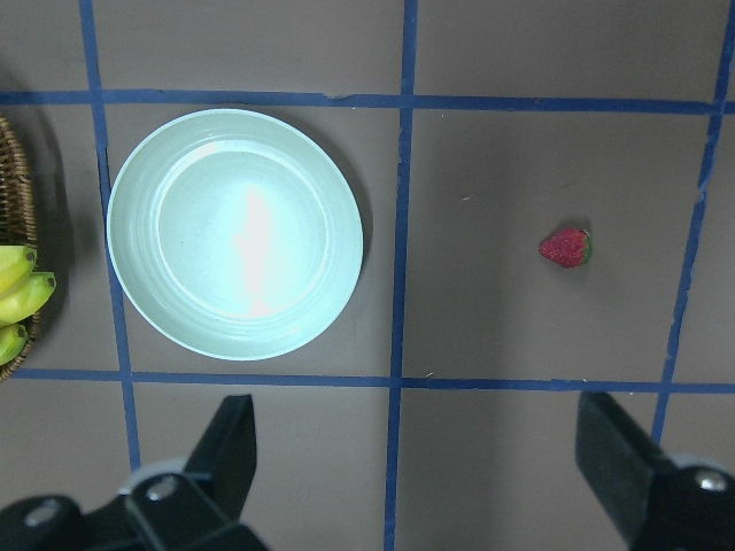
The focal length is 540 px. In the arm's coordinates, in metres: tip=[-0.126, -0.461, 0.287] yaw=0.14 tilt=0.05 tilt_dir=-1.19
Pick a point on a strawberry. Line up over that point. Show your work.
Strawberry: at (567, 247)
Where the gripper would land: (394, 234)
Error right in the image ≈ 0.132 m
Error up in the image ≈ -0.009 m
Image right, in the arm's axes = (cos(yaw), sin(yaw)) = (cos(0.14), sin(0.14)) = (0.990, 0.140)
Image up, in the arm's axes = (-sin(yaw), cos(yaw)) = (-0.140, 0.990)
Move = error right × image right + error up × image up = 0.132 × (0.990, 0.140) + (-0.009) × (-0.140, 0.990) = (0.132, 0.010) m
Target = tip + move = (-0.126, -0.461) + (0.132, 0.010) = (0.006, -0.451) m
Distance to move = √(0.132² + 0.010²) = 0.132 m
Lined up before moving (within 0.02 m)? 0.132 ≥ 0.02, so no
